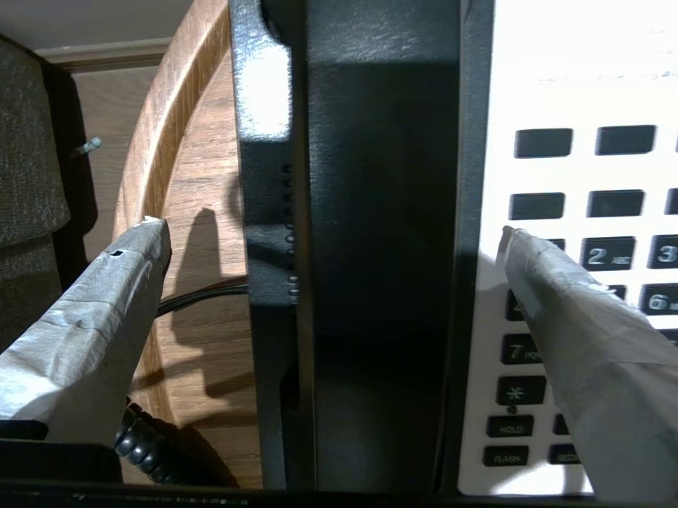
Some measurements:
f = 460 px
**What depth does the camera see the spot at pixel (248, 162) at?**
Around 13.0 centimeters

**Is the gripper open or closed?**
It is open.

**Compared with the spot at pixel (426, 202), is the spot at pixel (253, 467) closer to the camera?**
No

**Along the viewing direction, how far away is the keypad seen at (626, 204)?**
Around 14.1 centimeters

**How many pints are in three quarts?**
Six pints.

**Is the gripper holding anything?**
No, there is nothing held between its fingers.

**Guess how far the round wooden table seen at (195, 212) is from the lens.**
Around 17.6 centimeters

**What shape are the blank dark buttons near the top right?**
Rectangular.

